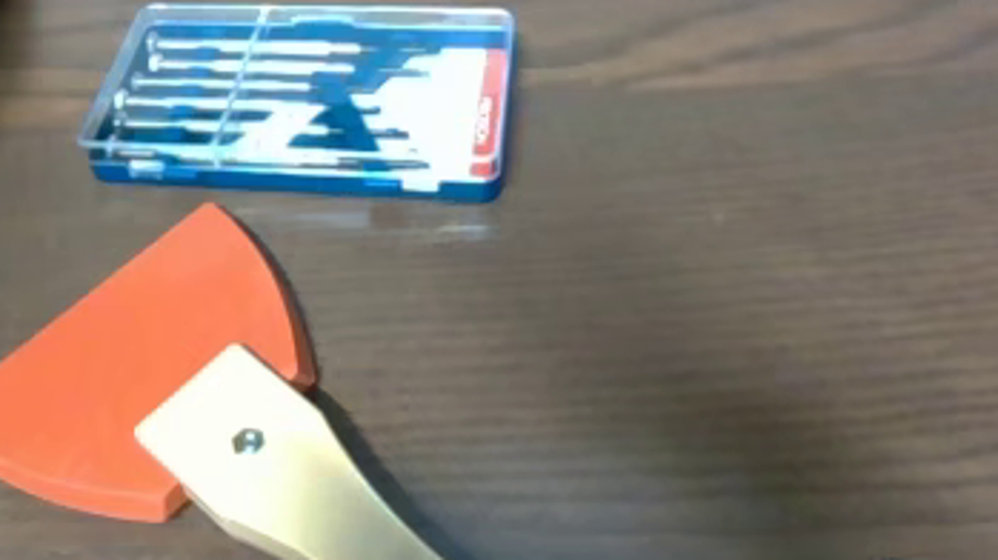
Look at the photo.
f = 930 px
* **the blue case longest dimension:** 5.2 in
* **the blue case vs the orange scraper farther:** The blue case
